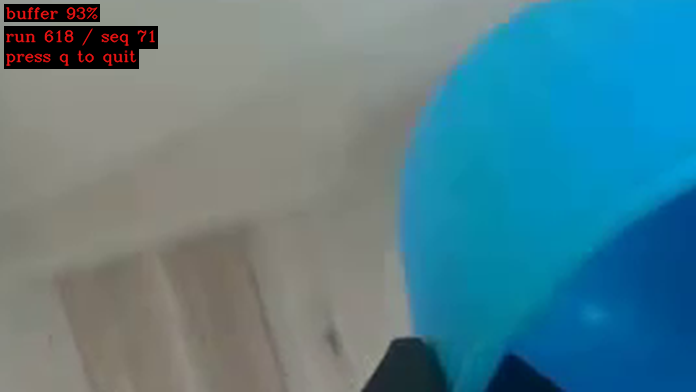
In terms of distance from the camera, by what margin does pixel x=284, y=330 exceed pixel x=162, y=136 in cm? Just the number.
15.3
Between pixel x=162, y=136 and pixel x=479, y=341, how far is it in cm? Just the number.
12.9
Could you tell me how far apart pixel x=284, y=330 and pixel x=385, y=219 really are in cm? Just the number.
6.3
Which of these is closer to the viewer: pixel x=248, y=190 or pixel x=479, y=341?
pixel x=479, y=341
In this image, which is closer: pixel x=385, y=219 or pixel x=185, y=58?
pixel x=185, y=58
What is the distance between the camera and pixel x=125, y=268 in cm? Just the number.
34.6
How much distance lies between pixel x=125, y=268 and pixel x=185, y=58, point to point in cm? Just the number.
16.9
